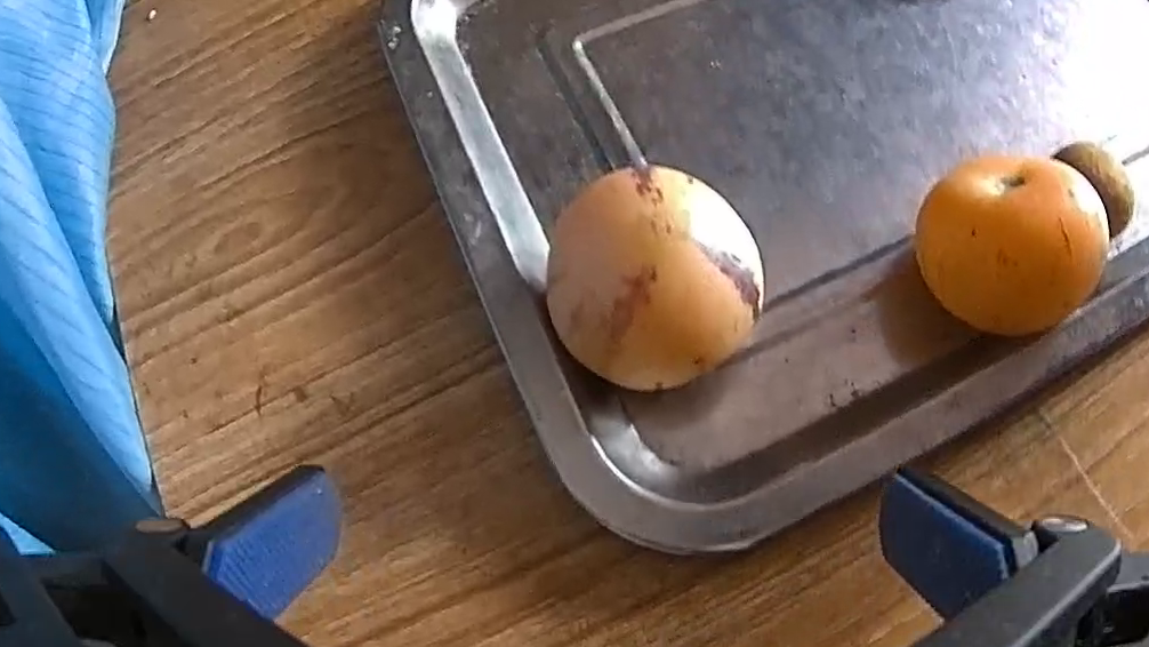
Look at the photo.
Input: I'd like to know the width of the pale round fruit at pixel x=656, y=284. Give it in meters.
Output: roughly 0.047 meters
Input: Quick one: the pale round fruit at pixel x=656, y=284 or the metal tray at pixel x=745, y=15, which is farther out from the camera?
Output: the metal tray
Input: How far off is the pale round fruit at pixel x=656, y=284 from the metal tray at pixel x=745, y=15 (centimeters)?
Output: roughly 11.9 centimeters
